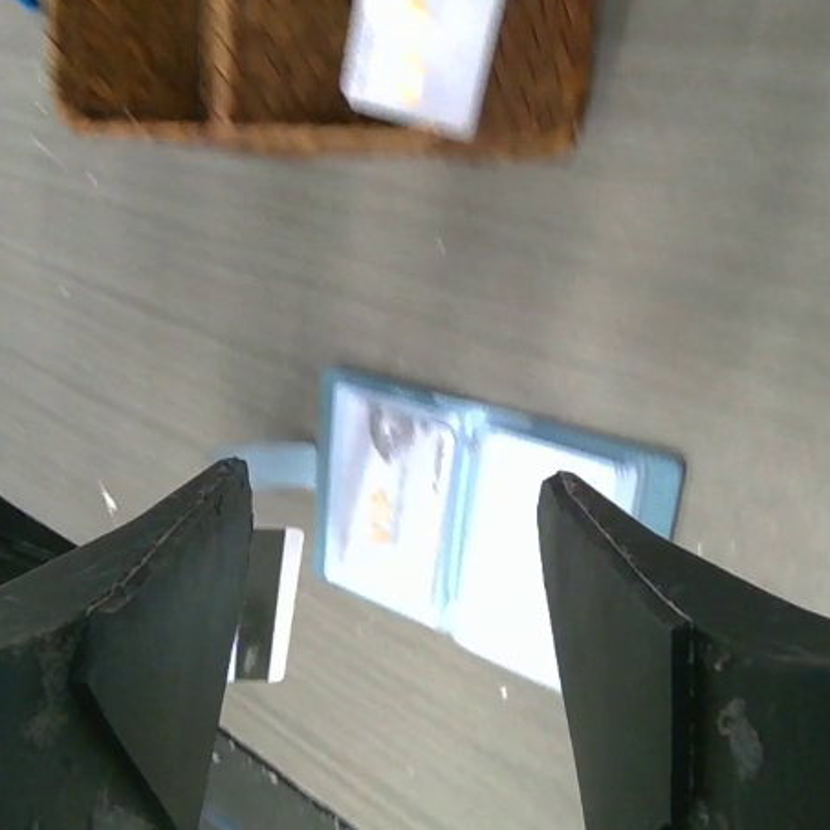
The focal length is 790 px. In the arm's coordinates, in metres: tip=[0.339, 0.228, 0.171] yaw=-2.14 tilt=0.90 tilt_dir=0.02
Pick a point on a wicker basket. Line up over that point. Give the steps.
Wicker basket: pixel (196, 33)
Where the gripper would land: (658, 380)
Offset right in the image ≈ -0.212 m
Offset up in the image ≈ 0.141 m
Image right, in the arm's axes = (cos(yaw), sin(yaw)) = (cos(-2.14), sin(-2.14)) = (-0.539, -0.842)
Image up, in the arm's axes = (-sin(yaw), cos(yaw)) = (0.842, -0.539)
Move = offset right · image right + offset up · image up = -0.212 · (-0.539, -0.842) + 0.141 · (0.842, -0.539) = (0.233, 0.103) m
New position = tip + move = (0.339, 0.228) + (0.233, 0.103) = (0.572, 0.331) m
Length of the move = √(0.233² + 0.103²) = 0.255 m
Lined up before the move (within 0.02 m)? 0.255 ≥ 0.02, so no
